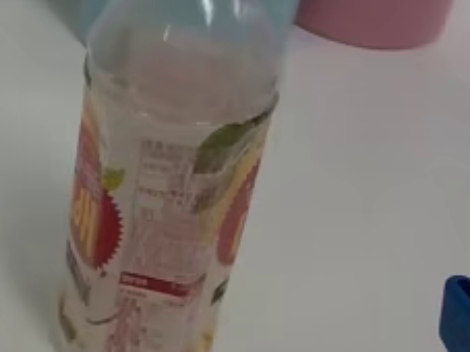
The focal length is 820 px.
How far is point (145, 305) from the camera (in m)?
0.30
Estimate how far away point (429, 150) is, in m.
0.50
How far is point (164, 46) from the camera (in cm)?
25.5
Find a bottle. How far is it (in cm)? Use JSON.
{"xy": [183, 81], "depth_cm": 25.6}
